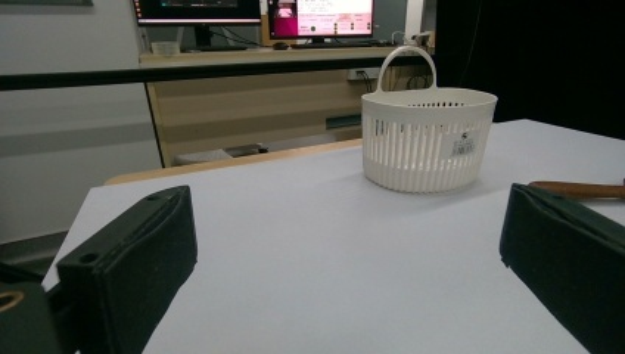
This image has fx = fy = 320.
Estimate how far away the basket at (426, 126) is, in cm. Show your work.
Actual span ≈ 14.0 cm
Edge pixels: (363, 108), (485, 138)
Span in the image = √((485 - 363)² + (138 - 108)²) = 126 px
Depth = focal length × actual span / span in the image = 320 × 14.0 / 126 = 35.6 cm
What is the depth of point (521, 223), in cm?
8.0
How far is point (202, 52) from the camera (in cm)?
138.0
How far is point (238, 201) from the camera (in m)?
0.363
